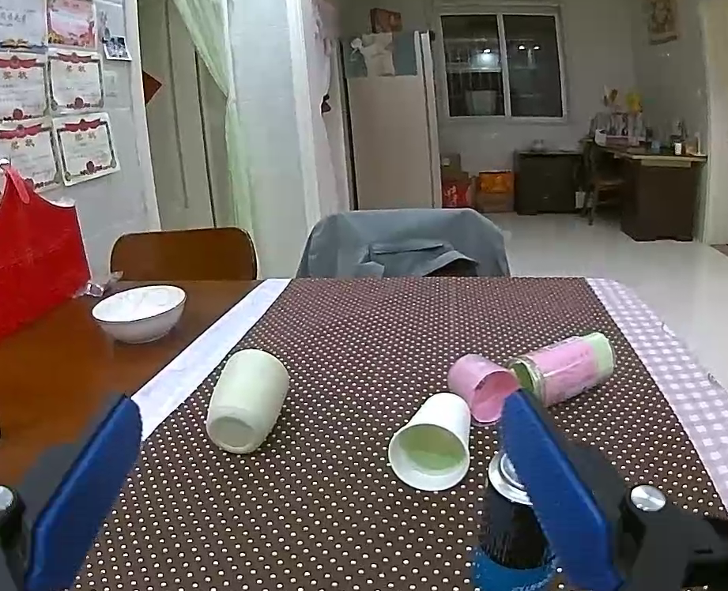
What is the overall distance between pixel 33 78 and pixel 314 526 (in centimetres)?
133.8

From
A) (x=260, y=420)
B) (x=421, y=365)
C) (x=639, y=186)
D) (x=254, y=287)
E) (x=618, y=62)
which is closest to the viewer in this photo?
(x=260, y=420)

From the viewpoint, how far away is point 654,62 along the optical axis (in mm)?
3781

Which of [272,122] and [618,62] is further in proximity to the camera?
[618,62]

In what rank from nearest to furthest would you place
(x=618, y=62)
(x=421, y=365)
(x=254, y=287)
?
1. (x=421, y=365)
2. (x=254, y=287)
3. (x=618, y=62)

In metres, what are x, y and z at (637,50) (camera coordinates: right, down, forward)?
(2.957, -2.502, 4.066)

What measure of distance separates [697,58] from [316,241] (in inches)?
153.26

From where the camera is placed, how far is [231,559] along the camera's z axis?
0.350m

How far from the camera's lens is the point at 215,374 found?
646mm

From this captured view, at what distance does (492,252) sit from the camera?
116.5cm

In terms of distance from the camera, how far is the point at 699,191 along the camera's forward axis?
335.2 cm

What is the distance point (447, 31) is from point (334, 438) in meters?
5.072

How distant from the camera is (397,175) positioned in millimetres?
4006

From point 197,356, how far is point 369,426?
311mm

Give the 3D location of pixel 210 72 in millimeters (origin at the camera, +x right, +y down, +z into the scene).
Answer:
(-736, -1088, 2110)

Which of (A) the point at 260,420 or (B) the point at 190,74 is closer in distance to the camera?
(A) the point at 260,420

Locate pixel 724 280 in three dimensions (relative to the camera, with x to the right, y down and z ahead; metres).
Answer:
(2.480, -0.060, 2.662)

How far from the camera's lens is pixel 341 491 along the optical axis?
43.0 cm

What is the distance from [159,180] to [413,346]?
2.214 meters

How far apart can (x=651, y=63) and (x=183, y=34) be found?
4308mm

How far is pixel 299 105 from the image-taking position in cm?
243.0

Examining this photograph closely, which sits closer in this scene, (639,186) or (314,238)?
(314,238)

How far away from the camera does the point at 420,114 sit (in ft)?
12.422
